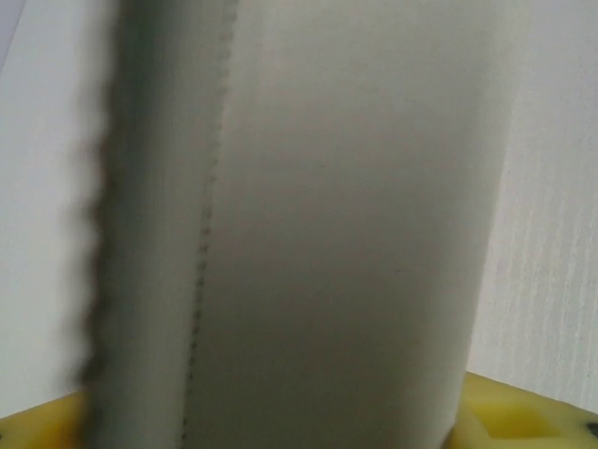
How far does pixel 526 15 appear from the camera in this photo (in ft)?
0.726

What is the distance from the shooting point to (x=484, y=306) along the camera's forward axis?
19.8cm

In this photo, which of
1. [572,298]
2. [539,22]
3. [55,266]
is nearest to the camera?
[572,298]

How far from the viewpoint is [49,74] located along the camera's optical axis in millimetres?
390

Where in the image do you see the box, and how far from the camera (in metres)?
[345, 233], 0.059 metres

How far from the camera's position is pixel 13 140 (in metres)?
0.387

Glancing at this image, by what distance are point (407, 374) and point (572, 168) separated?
178 mm

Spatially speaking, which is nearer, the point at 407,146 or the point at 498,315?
the point at 407,146

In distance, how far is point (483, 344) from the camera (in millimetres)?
194

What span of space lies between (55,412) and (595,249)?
0.202m

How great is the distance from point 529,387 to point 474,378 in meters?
0.126

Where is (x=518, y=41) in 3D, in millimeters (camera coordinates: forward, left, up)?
(219, -108, 90)

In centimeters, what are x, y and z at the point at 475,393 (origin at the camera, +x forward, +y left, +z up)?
(7.5, -3.0, -2.8)

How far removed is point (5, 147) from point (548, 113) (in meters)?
0.431

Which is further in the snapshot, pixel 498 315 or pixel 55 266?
pixel 55 266

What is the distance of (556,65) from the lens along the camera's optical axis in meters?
0.211

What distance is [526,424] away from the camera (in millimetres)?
72

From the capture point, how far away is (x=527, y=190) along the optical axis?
0.203 m
